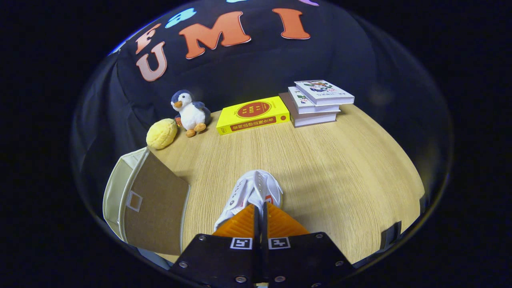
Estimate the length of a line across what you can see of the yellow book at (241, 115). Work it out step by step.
Actual size: about 26.3 cm
Endpoints: (217, 121), (286, 107)
Apparent size = sqrt((286 - 217)^2 + (121 - 107)^2) = 70 px
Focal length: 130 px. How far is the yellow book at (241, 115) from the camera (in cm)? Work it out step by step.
Distance from the camera = focal length * actual size / apparent size = 130 * 26.3 / 70 = 48.8 cm
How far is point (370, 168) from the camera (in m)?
0.243
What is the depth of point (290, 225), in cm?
9.0
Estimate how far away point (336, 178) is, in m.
0.253
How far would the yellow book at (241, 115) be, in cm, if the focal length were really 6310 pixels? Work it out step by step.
Distance from the camera = focal length * actual size / apparent size = 6310 * 26.3 / 70 = 2370.8 cm
